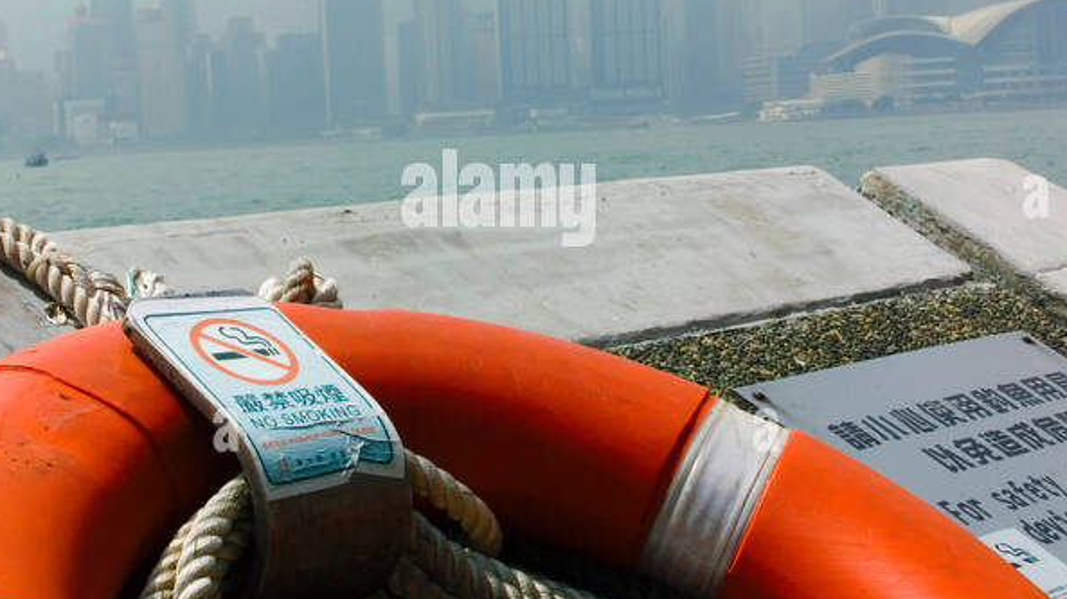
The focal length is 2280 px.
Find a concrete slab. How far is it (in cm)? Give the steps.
Position in the image: (583, 274)
Edge pixels: (65, 243), (958, 258)
Size in the image = √((958 - 65)² + (258 - 243)²) = 893 px
Real size ≈ 71.6 cm
Depth = focal length × real size / size in the image = 2280 × 71.6 / 893 = 182.8 cm
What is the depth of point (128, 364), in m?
1.223
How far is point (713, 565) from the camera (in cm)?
127.8
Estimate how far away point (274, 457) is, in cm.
115.2
